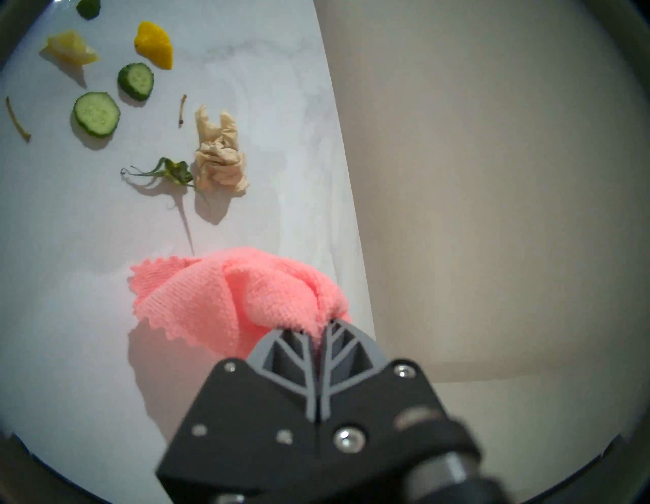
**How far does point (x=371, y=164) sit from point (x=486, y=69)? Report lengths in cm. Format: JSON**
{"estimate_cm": 50.8}

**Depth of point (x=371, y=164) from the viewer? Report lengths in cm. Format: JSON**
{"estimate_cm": 88.7}

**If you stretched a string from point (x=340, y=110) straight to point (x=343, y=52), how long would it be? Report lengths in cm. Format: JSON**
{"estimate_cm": 21.1}

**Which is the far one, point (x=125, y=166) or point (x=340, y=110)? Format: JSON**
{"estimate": "point (x=340, y=110)"}

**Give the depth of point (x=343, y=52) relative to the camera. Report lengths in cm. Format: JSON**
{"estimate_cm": 80.7}

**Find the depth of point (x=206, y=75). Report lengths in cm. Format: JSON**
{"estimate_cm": 20.6}

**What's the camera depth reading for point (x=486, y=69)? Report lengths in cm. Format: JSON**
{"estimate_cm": 68.4}

